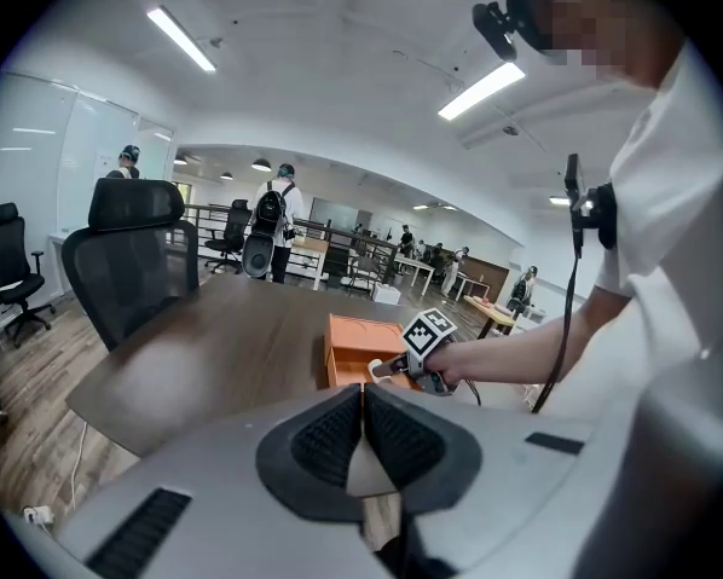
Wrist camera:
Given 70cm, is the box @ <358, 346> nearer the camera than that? yes
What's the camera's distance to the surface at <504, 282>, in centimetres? 428.3
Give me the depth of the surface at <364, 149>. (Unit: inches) 108.9
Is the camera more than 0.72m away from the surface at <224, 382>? no
